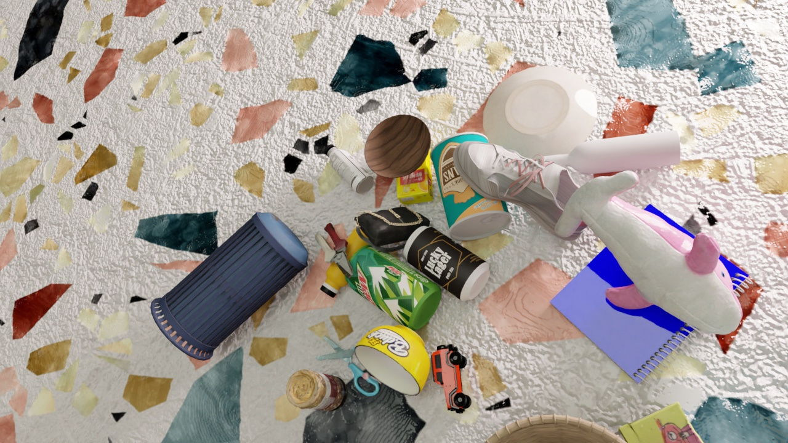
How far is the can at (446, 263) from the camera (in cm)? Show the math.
Endpoints: (409, 236), (483, 287)
True size: about 14.3 cm
Size in the image = sqrt((483 - 409)^2 + (287 - 236)^2) = 90 px
Focal length: about 560 px
Distance = focal length * true size / size in the image = 560 * 14.3 / 90 = 89.0 cm
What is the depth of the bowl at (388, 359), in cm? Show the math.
Endpoints: (363, 335), (425, 384)
True size: about 11.8 cm
Size in the image = sqrt((425 - 363)^2 + (384 - 335)^2) = 79 px
Distance = focal length * true size / size in the image = 560 * 11.8 / 79 = 83.6 cm
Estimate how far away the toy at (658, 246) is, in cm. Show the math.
Endpoints: (571, 195), (733, 331)
True size: about 28.4 cm
Size in the image = sqrt((733 - 571)^2 + (331 - 195)^2) = 212 px
Distance = focal length * true size / size in the image = 560 * 28.4 / 212 = 75.0 cm
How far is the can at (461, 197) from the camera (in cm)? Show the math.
Endpoints: (452, 136), (483, 238)
True size: about 17.1 cm
Size in the image = sqrt((483 - 452)^2 + (238 - 136)^2) = 107 px
Distance = focal length * true size / size in the image = 560 * 17.1 / 107 = 89.5 cm
